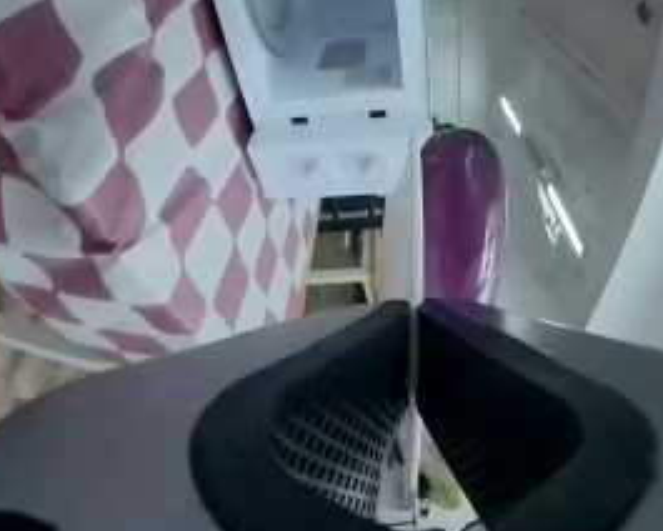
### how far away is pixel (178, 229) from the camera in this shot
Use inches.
14.7 inches, roughly.

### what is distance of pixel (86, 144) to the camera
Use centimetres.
Looks like 25.0 centimetres.

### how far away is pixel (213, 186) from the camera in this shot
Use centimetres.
About 43.4 centimetres.

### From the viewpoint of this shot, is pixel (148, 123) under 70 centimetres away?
Yes.

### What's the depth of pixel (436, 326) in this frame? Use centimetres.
Depth: 10.1 centimetres.

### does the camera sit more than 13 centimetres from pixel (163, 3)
Yes.

